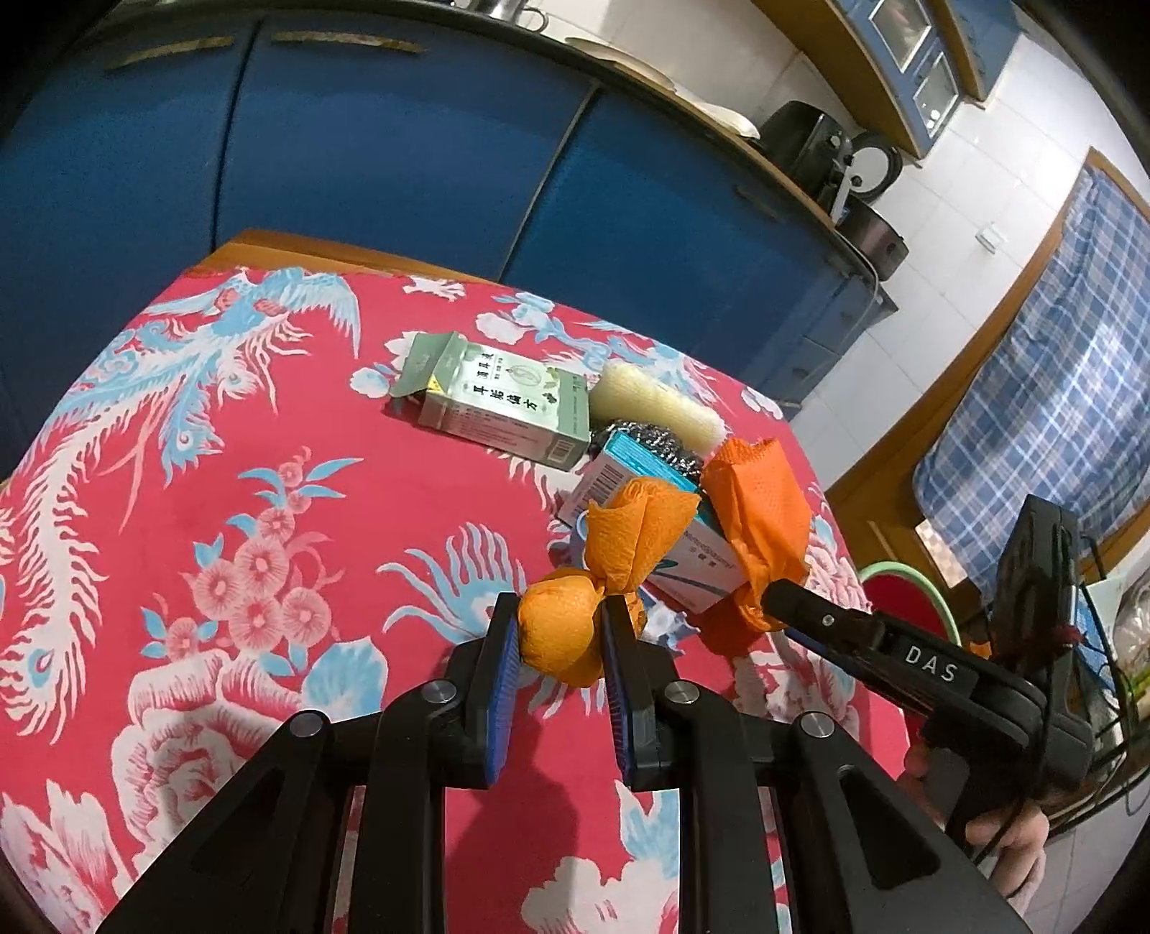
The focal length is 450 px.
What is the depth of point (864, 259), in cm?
88.4
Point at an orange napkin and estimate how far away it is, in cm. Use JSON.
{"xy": [648, 514], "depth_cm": 12.7}
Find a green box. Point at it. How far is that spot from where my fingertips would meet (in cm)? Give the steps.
Where the fingertips would meet: pixel (564, 607), depth ≈ 13.1 cm
Green box: pixel (512, 403), depth ≈ 21.7 cm
Ahead = object depth − fingertip depth = 21.7 − 13.1 = 8.6 cm
Right of the fingertips ≈ -2.6 cm
Down from the fingertips ≈ -7.9 cm
Straight-line distance = √(ahead² + right² + down²) = √(8.6² + (-2.6)² + (-7.9)²) = 12.0 cm
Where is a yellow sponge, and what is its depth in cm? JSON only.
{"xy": [629, 394], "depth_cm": 23.7}
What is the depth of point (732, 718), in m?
0.067
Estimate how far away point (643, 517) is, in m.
0.126
